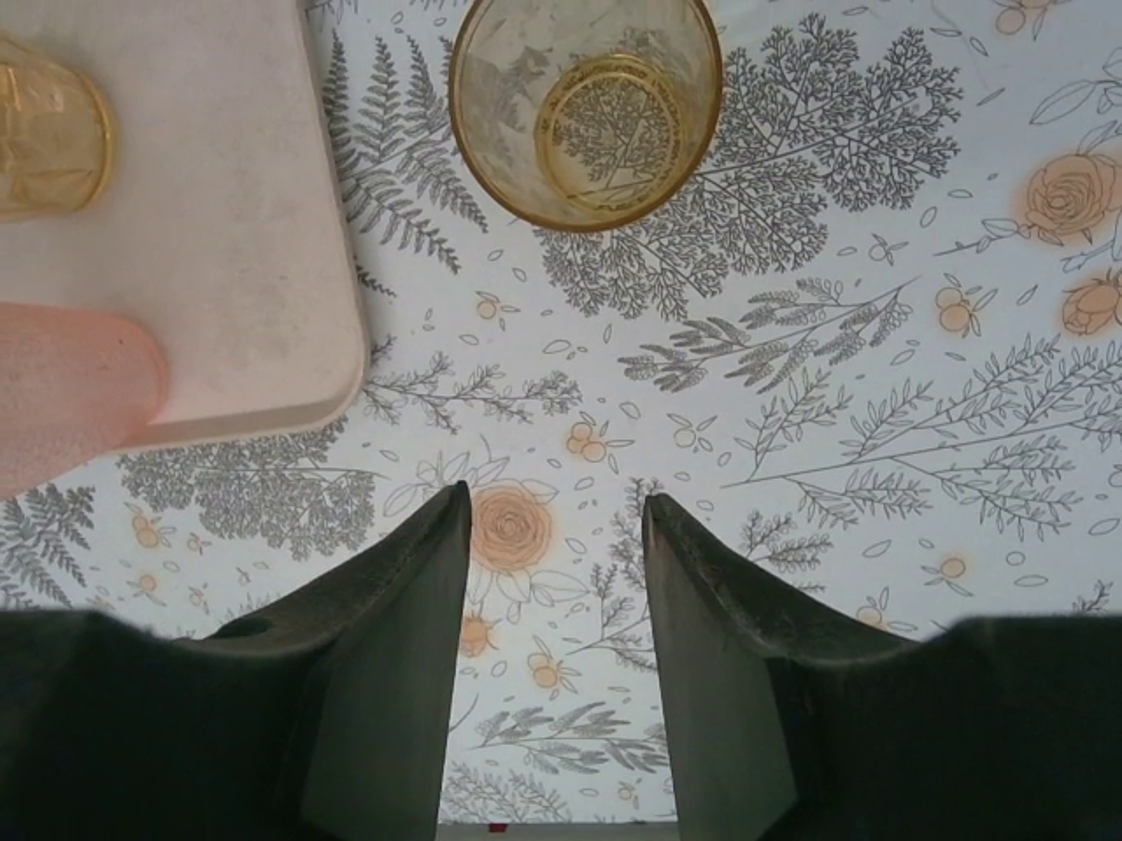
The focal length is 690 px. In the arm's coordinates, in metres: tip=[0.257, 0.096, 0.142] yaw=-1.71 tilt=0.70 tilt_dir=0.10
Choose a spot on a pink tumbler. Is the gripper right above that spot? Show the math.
Pink tumbler: pixel (83, 375)
Spot straight below the gripper: (626, 403)
Offset right in the picture ≈ -0.195 m
Offset up in the picture ≈ 0.013 m
Picture right, in the arm's axes = (cos(yaw), sin(yaw)) = (cos(-1.71), sin(-1.71)) = (-0.139, -0.990)
Picture up, in the arm's axes = (-sin(yaw), cos(yaw)) = (0.990, -0.139)
Move = offset right × picture right + offset up × picture up = -0.195 × (-0.139, -0.990) + 0.013 × (0.990, -0.139) = (0.040, 0.191) m
New position = tip + move = (0.257, 0.096) + (0.040, 0.191) = (0.297, 0.287) m
Length of the move = √(0.040² + 0.191²) = 0.195 m
Lined up (within 0.02 m)? 0.195 ≥ 0.02, so no
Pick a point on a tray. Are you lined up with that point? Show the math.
Tray: pixel (213, 240)
Spot straight below the gripper: (626, 403)
Offset right in the picture ≈ -0.174 m
Offset up in the picture ≈ 0.065 m
Picture right, in the arm's axes = (cos(yaw), sin(yaw)) = (cos(-1.71), sin(-1.71)) = (-0.139, -0.990)
Picture up, in the arm's axes = (-sin(yaw), cos(yaw)) = (0.990, -0.139)
Move = offset right × picture right + offset up × picture up = -0.174 × (-0.139, -0.990) + 0.065 × (0.990, -0.139) = (0.089, 0.163) m
New position = tip + move = (0.257, 0.096) + (0.089, 0.163) = (0.346, 0.259) m
Length of the move = √(0.089² + 0.163²) = 0.186 m
Lined up (within 0.02 m)? 0.186 ≥ 0.02, so no
